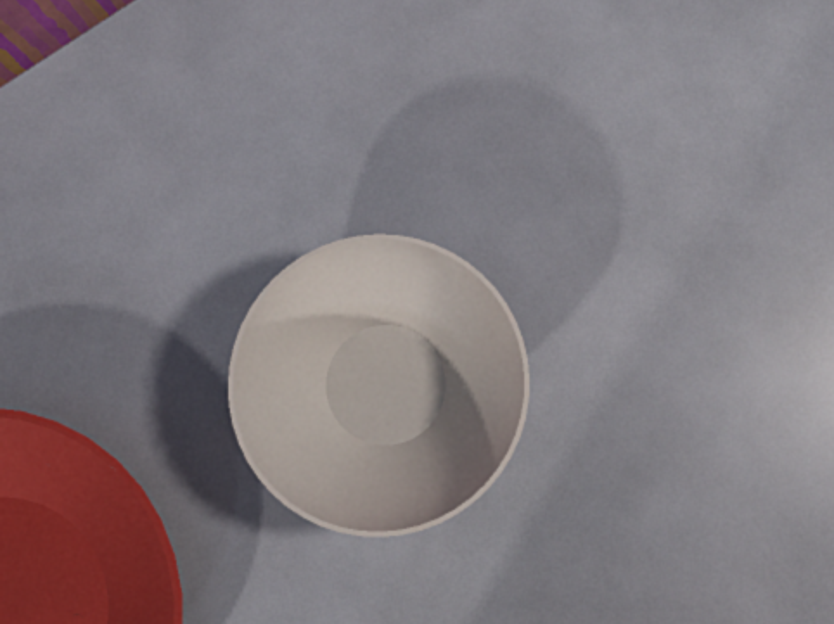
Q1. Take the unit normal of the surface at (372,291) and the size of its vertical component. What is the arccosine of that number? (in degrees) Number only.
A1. 48

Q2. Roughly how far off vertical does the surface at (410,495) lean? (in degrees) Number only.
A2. 37

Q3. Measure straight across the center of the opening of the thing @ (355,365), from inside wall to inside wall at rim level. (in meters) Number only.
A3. 0.096

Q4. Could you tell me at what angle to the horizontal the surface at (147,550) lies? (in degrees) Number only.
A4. 33

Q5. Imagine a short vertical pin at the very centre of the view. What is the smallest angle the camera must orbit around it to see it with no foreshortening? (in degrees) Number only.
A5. 83

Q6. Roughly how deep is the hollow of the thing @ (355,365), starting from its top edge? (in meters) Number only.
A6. 0.034

